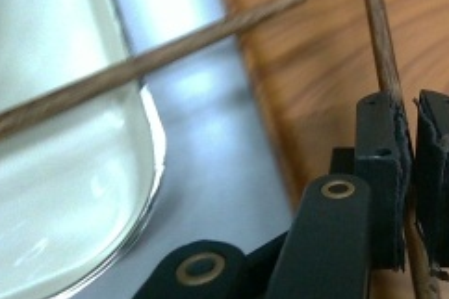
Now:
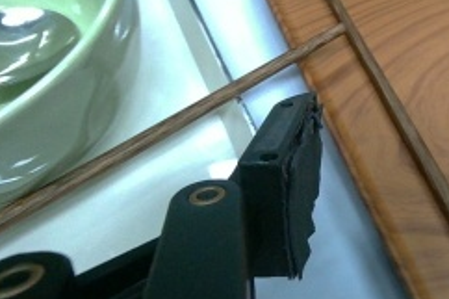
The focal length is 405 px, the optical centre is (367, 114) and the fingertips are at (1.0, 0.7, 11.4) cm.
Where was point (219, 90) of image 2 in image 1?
[110, 69]
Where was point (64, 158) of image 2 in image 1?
out of view
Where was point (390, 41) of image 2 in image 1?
[367, 18]
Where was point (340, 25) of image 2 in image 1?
out of view
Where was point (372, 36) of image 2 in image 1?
[344, 8]
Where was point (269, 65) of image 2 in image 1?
[190, 39]
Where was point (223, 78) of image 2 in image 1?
[120, 51]
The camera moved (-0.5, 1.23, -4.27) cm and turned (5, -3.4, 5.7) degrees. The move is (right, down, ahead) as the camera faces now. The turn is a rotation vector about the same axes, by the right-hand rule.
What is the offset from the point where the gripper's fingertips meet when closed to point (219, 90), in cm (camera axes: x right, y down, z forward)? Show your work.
In image 1: (110, 69)
Lens distortion: small
With the camera's turn undone = (110, 69) rotated by (-5, 3.4, -5.7) degrees = (142, 129)
Shift in x = 142 − 219 = -77 px
Pixels from centre = 142 − 367 = -225 px
Depth = (focal length × move right − pixels from centre × move ahead) / shift = (405 × (-0.5) − (-225) × (-4.27)) / (-77) = (-202.5 − 960.75) / (-77) = -1163.25 / (-77) = 15.1 cm
Right of the camera = (x − centre x) × depth / focal length = (219 − 367) × 15.1 / 405 = -5.5 cm
Down from the camera = (y − centre y) × depth / focal length = (90 − 114) × 15.1 / 405 = -0.9 cm
From the fingertips = (right, down, depth) − fingertips = (-5.5, -0.9, 15.1) − (1.0, 0.7, 11.4) = (-6.5, -1.6, 3.7) cm
Between the fingers? no
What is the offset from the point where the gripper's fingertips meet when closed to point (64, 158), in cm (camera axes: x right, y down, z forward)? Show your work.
In image 1: out of view, so can't triangulate
Depth by eye ≈ 12.1 cm
Right of the camera ≈ -9.2 cm
Down from the camera ≈ 1.4 cm
From the fingertips = (right, down, depth) − fingertips = (-9.2, 1.4, 12.1) − (1.0, 0.7, 11.4) = (-10.2, 0.7, 0.7) cm
Between the fingers? no
